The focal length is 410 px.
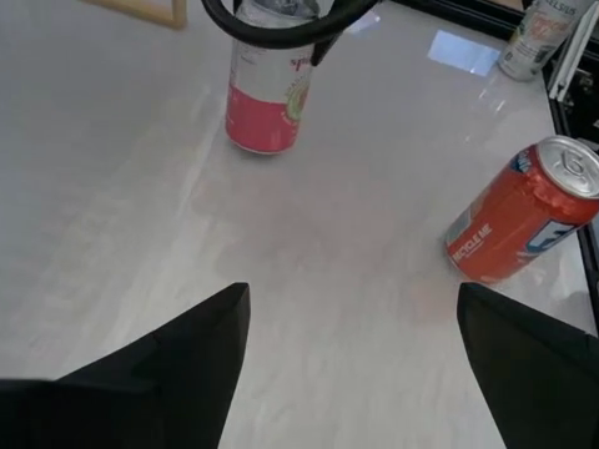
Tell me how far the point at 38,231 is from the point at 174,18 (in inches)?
10.85

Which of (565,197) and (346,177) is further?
(346,177)

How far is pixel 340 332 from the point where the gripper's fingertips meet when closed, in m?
0.197

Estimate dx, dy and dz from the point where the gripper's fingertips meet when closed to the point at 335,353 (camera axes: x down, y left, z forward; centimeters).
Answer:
(7.2, -1.1, 17.8)

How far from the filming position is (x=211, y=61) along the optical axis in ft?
1.411

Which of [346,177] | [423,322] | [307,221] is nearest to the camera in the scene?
[423,322]

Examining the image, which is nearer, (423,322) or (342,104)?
(423,322)

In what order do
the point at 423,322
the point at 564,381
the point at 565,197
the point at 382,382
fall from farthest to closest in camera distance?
the point at 423,322 → the point at 382,382 → the point at 565,197 → the point at 564,381

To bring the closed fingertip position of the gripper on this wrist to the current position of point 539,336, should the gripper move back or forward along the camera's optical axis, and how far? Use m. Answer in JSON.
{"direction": "back", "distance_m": 0.038}

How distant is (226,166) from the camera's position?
359 mm

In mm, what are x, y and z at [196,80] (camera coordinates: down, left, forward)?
(-145, 103, 410)

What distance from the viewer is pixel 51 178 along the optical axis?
0.319 meters

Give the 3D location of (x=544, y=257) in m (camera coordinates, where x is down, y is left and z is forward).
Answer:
(0.032, -0.234, 0.375)

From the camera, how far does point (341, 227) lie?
1.137 feet

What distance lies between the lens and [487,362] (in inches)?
3.48

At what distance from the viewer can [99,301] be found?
0.275 meters

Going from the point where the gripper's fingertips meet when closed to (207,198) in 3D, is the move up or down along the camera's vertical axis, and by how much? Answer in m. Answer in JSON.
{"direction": "up", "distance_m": 0.041}

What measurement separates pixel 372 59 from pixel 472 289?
1.490 ft

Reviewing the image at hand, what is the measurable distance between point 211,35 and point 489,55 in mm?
379

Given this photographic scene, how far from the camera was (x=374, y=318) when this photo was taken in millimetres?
307

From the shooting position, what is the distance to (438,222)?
0.371m

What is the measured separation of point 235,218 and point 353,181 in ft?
0.390

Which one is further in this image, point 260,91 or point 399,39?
point 399,39

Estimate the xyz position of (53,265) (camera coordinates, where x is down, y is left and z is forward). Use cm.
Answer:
(2.8, 17.0, 28.3)

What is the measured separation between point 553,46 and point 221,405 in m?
0.588

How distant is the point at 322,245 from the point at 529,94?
0.392 meters

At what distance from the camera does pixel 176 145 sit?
360 millimetres
